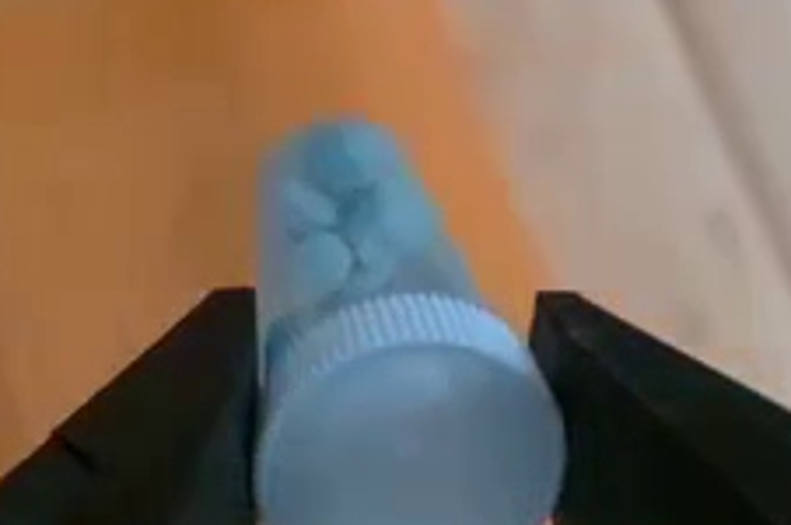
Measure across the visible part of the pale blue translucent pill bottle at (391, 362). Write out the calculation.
True size ≈ 2.2 cm
Edges: (260, 362), (533, 362)
Size in the image = 533 - 260 = 273 px
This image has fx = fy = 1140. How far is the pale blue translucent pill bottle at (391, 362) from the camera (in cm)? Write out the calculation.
Depth = focal length * true size / size in the image = 1140 * 2.2 / 273 = 9.2 cm
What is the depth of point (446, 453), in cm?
9.1
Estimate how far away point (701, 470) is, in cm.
7.0
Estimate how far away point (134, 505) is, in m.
0.065
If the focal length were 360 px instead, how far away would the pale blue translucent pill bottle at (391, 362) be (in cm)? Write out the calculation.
Depth = focal length * true size / size in the image = 360 * 2.2 / 273 = 2.9 cm
